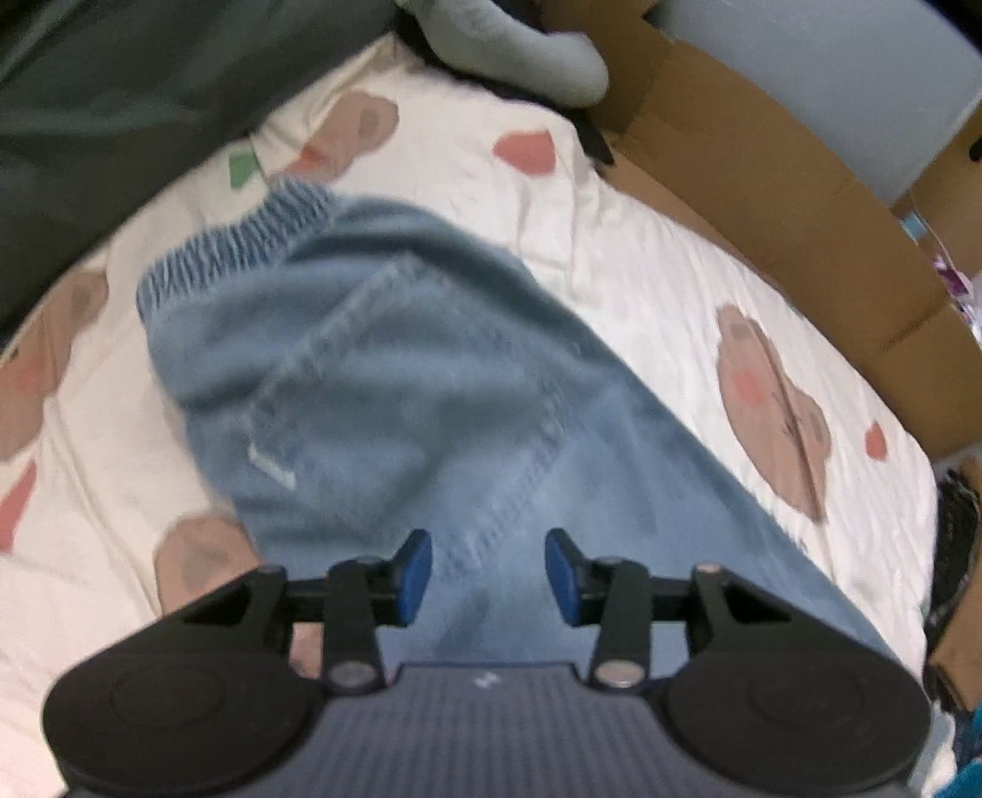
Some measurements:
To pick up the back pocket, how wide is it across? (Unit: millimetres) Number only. 141
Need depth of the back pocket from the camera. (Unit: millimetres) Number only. 232
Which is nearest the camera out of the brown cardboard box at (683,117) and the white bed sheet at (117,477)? white bed sheet
